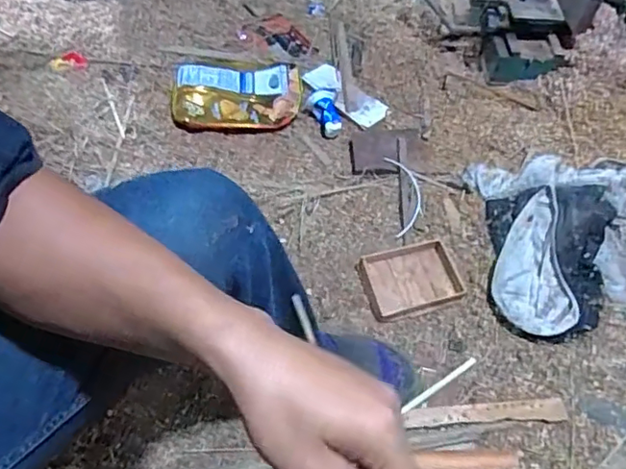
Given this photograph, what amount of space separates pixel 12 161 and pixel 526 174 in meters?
0.907

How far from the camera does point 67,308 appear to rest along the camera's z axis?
0.371 meters

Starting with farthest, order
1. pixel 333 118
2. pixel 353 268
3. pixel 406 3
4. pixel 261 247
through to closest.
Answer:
pixel 406 3 > pixel 333 118 > pixel 353 268 > pixel 261 247

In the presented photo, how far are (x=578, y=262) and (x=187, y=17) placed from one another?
110.6cm

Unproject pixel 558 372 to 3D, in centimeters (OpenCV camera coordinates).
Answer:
(39.9, 22.5, 93.6)

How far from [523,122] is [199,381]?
2.798 feet

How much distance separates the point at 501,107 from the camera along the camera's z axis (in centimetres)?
125.5

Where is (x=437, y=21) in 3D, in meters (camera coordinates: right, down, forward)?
(0.304, -0.523, 1.407)

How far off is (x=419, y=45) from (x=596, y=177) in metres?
0.602

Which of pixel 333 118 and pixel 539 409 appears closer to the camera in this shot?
pixel 539 409

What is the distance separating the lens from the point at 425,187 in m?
1.142

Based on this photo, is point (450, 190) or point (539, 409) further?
point (450, 190)

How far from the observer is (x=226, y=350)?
0.331 metres

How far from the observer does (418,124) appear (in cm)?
124.5

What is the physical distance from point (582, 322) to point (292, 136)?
668 mm

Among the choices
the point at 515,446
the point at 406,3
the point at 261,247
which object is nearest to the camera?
the point at 261,247

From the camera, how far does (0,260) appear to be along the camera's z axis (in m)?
0.369

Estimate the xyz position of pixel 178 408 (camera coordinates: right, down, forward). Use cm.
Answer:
(-21.2, 27.5, 89.6)

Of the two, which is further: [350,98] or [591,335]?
[350,98]

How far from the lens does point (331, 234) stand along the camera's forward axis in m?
1.085

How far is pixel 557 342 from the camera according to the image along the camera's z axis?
95.4cm

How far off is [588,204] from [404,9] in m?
0.768

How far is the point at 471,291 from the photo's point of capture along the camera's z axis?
3.363ft
